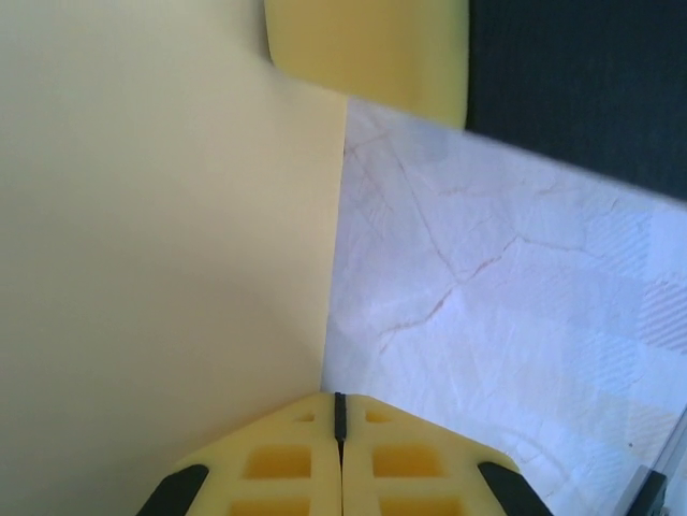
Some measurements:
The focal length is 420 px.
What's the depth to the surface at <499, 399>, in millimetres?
151 millimetres
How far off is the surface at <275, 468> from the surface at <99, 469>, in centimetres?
2.7 centimetres
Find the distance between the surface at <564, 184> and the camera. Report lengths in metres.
0.161 metres
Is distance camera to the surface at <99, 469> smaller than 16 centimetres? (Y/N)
Y
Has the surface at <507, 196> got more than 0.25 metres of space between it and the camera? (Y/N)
N
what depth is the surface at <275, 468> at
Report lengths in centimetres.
7.1 centimetres
